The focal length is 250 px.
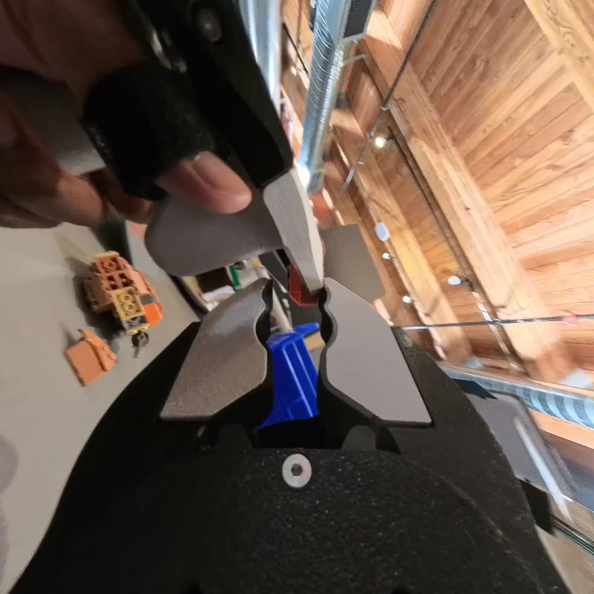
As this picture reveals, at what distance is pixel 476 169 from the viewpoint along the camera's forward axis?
251.5cm

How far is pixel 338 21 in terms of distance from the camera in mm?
2248

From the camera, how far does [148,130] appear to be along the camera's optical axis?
0.204 ft

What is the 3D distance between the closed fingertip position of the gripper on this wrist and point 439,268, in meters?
4.025

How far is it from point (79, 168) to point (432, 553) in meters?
0.143

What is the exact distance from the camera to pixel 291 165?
81 millimetres

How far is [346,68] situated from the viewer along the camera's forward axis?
359.2 centimetres

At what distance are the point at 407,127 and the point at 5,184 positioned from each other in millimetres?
3349

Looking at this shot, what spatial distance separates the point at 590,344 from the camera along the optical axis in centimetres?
221.0

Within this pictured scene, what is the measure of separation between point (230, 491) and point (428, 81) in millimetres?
3729

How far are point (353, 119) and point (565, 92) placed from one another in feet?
9.267

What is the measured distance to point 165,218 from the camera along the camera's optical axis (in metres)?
0.086

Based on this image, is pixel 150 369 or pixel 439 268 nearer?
pixel 150 369

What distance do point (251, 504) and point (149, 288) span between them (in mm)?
215

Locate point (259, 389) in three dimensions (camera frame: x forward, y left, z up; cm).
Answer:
(7.0, 1.1, -2.6)

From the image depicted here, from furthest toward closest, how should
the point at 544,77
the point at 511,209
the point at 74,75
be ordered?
the point at 511,209 → the point at 544,77 → the point at 74,75

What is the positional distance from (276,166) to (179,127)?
0.028 metres

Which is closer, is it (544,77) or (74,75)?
(74,75)

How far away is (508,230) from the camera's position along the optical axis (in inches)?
97.09

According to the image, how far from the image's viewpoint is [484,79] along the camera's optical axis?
2.150 m

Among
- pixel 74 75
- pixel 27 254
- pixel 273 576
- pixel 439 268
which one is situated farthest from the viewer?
pixel 439 268

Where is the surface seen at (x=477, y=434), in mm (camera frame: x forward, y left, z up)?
(61, -44, -34)

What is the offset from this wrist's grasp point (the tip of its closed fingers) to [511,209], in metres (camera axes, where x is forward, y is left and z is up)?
(2.225, -2.037, 0.825)

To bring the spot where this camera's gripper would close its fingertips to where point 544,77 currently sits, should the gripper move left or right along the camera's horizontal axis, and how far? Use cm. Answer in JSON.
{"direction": "right", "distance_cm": 178.6}

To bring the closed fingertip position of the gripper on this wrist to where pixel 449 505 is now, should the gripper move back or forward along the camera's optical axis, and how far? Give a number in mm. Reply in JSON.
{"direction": "back", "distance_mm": 99}

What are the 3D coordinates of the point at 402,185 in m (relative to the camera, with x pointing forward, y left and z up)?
(3.609, -1.526, 1.620)

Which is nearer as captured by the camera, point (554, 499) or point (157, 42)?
point (157, 42)
